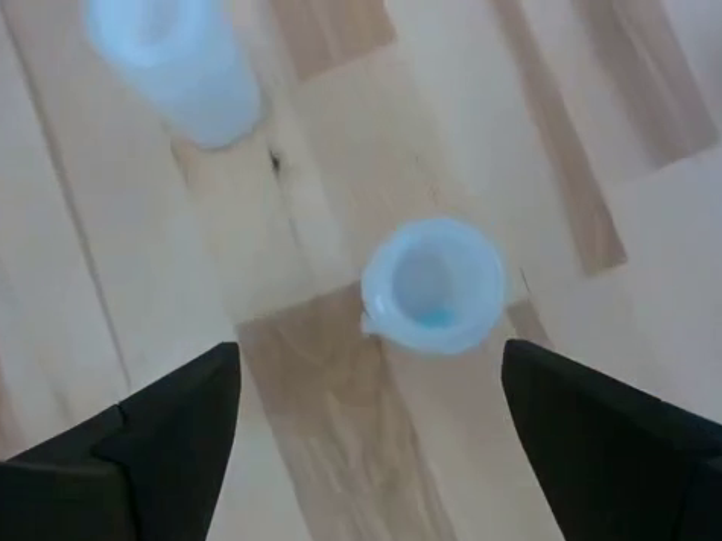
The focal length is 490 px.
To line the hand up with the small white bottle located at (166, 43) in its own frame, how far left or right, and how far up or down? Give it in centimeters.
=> 4.8 cm to the left, 6.9 cm up.
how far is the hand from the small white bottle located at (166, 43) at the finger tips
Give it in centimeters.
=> Approximately 9.0 cm.
